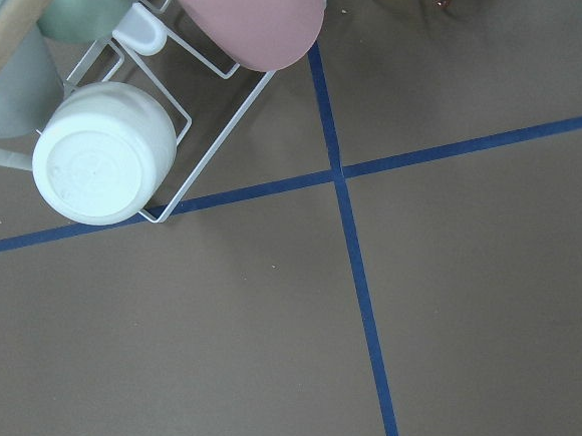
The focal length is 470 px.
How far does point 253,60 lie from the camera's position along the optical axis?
0.996ft

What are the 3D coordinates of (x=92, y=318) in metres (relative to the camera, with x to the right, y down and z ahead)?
(-0.168, 0.085, 0.396)

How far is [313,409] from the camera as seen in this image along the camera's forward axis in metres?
0.38

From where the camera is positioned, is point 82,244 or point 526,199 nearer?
point 526,199

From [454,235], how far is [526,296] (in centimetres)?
7.5

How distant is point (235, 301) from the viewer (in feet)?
1.27

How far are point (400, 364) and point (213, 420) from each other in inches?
6.42

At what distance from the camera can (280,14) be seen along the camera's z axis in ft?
0.88

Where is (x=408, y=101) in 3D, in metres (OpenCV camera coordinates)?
(0.094, -0.093, 0.373)

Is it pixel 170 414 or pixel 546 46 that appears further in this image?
pixel 170 414

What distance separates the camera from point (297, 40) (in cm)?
29.9

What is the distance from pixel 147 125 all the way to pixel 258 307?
188mm

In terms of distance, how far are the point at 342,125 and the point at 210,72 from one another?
11.6 cm

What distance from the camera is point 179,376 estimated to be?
0.39 m

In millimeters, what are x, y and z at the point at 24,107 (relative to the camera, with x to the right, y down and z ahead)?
(-165, -68, 291)

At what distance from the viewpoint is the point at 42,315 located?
399 mm

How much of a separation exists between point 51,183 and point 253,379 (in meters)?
0.23

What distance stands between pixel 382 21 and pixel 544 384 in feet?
1.04

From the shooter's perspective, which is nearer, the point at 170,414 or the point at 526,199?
the point at 526,199

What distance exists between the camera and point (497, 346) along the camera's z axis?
37.0 cm

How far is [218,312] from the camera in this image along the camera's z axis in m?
0.39
